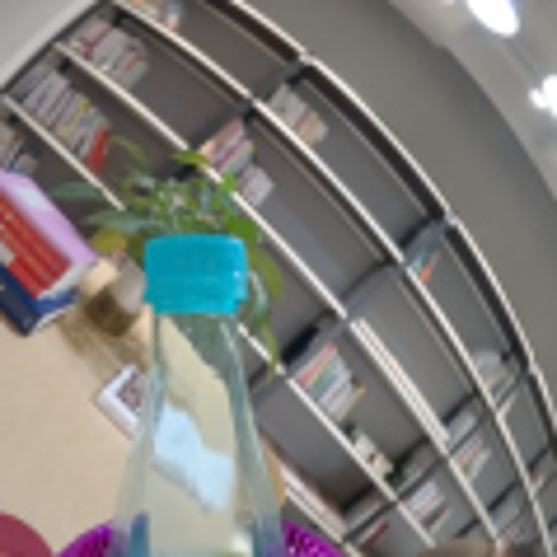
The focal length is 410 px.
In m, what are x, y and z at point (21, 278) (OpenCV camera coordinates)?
(-0.329, -0.012, 0.456)

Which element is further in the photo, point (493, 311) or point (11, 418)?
point (493, 311)

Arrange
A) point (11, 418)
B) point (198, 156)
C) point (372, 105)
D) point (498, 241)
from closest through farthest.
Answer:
point (11, 418) < point (198, 156) < point (372, 105) < point (498, 241)

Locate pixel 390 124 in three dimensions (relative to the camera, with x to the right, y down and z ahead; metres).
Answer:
(0.716, -0.956, 2.309)

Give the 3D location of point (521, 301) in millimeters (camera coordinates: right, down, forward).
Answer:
(1764, 69, 2530)

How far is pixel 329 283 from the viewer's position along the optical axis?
229.9 centimetres

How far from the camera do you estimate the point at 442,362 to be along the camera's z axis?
2.43 meters

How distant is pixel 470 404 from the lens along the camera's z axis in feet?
8.06

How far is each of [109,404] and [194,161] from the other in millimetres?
552

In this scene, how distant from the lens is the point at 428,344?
2400 millimetres

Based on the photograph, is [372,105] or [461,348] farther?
[372,105]

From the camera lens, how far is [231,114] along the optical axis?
187.9 centimetres

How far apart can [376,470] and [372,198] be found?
1553 mm

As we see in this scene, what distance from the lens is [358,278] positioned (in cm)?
232.3

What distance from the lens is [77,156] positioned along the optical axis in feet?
6.22

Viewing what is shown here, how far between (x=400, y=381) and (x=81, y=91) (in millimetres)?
2422

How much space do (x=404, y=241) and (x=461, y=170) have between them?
0.67 meters

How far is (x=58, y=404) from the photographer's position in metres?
0.41

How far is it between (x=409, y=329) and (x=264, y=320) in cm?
184.4

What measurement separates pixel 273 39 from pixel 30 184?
1.91 m

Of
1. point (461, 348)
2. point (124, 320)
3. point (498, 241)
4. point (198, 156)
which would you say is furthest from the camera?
point (498, 241)

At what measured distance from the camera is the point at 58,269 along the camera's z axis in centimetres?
47.0

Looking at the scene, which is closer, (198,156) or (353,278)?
(198,156)
